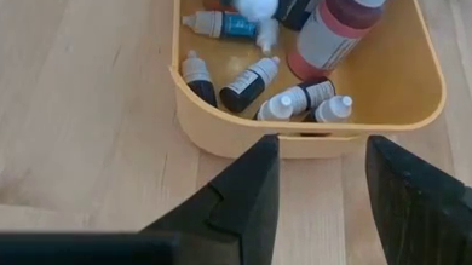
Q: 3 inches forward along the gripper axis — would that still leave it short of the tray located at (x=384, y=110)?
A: yes
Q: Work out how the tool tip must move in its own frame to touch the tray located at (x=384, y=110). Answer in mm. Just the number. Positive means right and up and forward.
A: (52, -40, 139)
